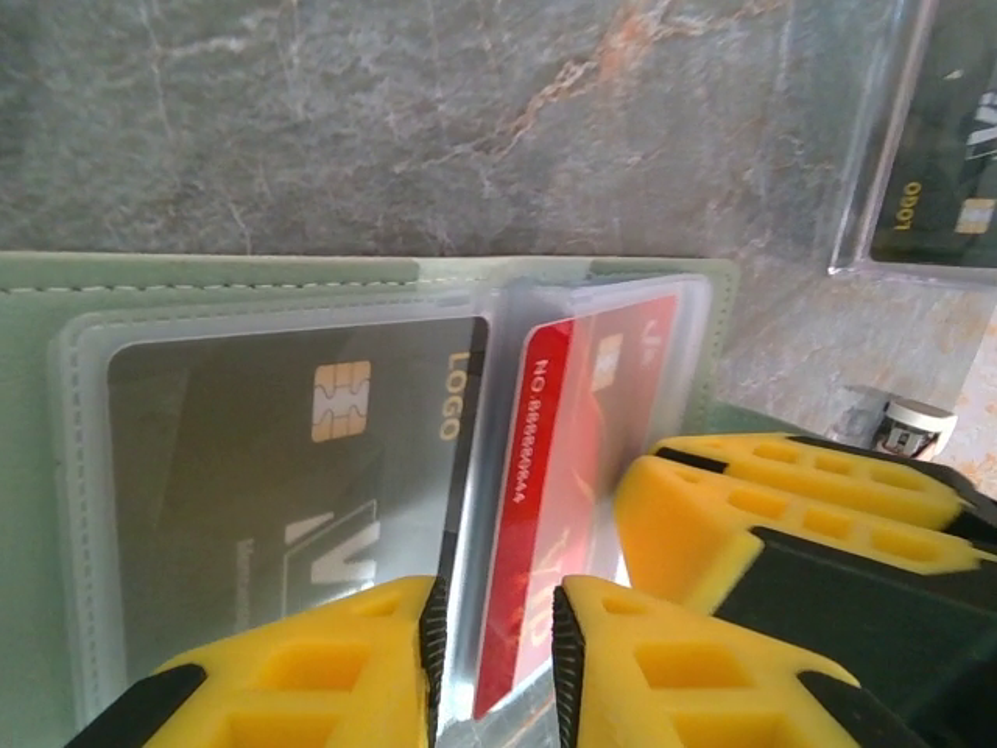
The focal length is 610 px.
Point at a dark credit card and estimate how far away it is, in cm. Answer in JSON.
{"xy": [292, 463], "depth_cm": 8.3}
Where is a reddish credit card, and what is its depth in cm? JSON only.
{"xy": [589, 374], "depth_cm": 11.4}
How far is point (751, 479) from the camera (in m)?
0.136
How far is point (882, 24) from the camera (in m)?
0.178
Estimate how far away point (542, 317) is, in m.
0.100
